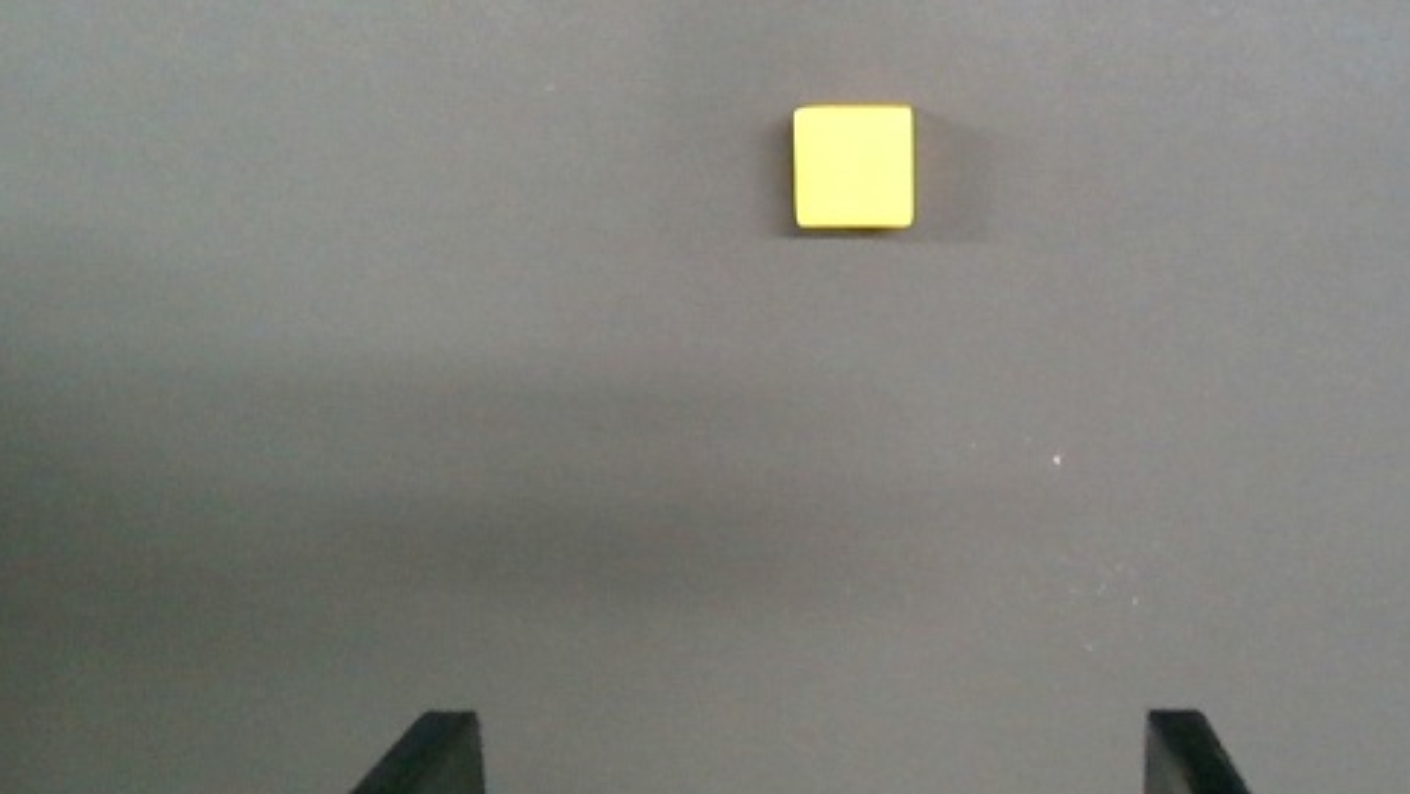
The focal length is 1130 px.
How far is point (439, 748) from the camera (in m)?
0.139
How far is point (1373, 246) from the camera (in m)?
0.524
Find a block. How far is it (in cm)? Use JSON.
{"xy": [853, 170], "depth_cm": 47.1}
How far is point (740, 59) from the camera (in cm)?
51.2
